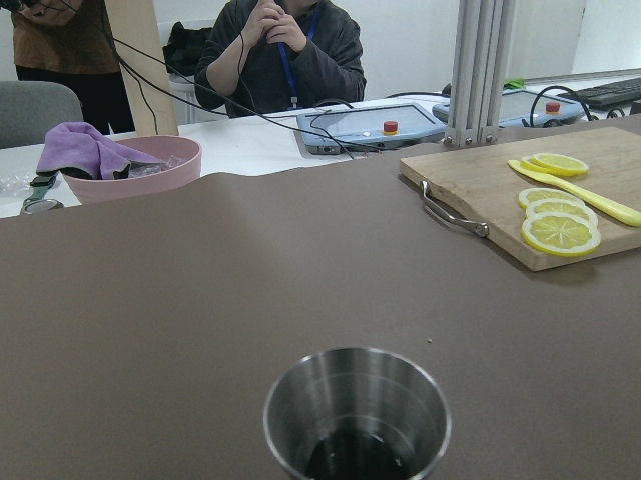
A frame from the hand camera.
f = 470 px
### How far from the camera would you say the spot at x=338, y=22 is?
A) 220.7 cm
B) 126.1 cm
B

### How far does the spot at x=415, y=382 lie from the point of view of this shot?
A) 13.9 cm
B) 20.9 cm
B

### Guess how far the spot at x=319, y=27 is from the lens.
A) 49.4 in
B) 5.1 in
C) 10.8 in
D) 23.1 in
A

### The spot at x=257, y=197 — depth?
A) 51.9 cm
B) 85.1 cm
A

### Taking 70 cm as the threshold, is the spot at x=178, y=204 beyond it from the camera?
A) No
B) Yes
A

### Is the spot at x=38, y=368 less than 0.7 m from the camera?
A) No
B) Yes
B

